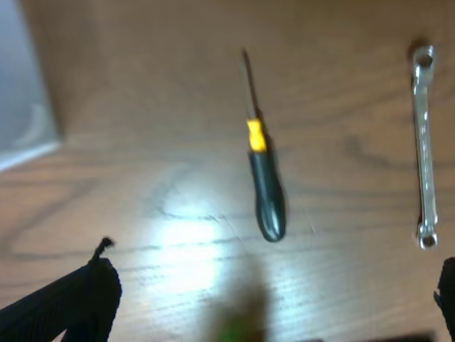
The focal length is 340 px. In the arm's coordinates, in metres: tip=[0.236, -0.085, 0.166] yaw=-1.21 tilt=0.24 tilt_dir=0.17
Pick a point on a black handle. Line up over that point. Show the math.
Black handle: pixel (271, 205)
Where the gripper would land: (267, 167)
Error right in the image ≈ 0.004 m
Error up in the image ≈ -0.030 m
Image right, in the arm's axes = (cos(yaw), sin(yaw)) = (cos(-1.21), sin(-1.21)) = (0.353, -0.936)
Image up, in the arm's axes = (-sin(yaw), cos(yaw)) = (0.936, 0.353)
Move = error right × image right + error up × image up = 0.004 × (0.353, -0.936) + (-0.030) × (0.936, 0.353) = (-0.027, -0.014) m
Goal = tip + move = (0.236, -0.085) + (-0.027, -0.014) = (0.209, -0.099) m
Length of the move = √((-0.027)² + (-0.014)²) = 0.030 m
Lined up before the move (within 0.02 m)? 0.030 ≥ 0.02, so no
